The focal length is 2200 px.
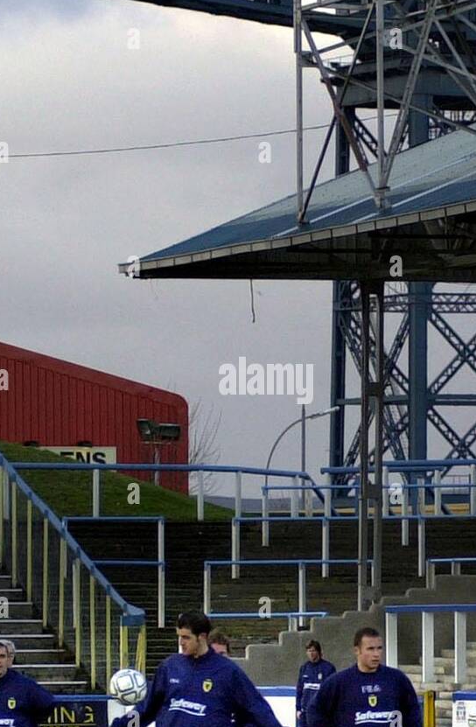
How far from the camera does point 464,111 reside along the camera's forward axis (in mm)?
63825

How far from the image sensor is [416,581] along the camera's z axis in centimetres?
3660

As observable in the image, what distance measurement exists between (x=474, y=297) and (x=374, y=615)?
110ft

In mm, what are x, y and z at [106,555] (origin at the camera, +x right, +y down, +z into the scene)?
(-2258, 3300, 37614)

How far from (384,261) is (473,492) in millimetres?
9810

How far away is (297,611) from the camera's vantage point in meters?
35.0

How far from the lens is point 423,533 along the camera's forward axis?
38.3 metres

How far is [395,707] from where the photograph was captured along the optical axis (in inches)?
579

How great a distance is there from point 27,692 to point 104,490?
3684 centimetres

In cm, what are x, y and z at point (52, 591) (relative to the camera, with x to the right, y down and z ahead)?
(-299, 368, 3539)

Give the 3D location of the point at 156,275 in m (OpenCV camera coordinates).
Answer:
(-1.20, -1.30, 32.34)

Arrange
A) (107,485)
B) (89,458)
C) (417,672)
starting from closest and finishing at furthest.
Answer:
(417,672) → (107,485) → (89,458)

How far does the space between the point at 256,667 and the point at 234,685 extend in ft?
53.6

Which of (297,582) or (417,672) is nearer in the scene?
(417,672)

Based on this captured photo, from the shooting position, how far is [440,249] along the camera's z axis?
31098 millimetres

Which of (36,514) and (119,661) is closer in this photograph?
(119,661)

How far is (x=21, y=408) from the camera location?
69580 mm

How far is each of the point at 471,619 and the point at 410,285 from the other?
3004 centimetres

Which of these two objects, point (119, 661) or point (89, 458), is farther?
point (89, 458)

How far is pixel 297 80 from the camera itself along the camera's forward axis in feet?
101

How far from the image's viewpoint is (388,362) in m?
62.8

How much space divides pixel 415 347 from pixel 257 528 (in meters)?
23.7

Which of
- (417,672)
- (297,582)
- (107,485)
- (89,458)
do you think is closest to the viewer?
(417,672)
